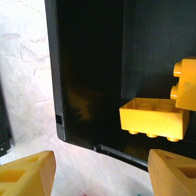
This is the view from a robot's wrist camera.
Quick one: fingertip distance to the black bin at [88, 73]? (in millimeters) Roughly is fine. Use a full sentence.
The black bin at [88, 73] sits 62 millimeters from the gripper's fingertips.
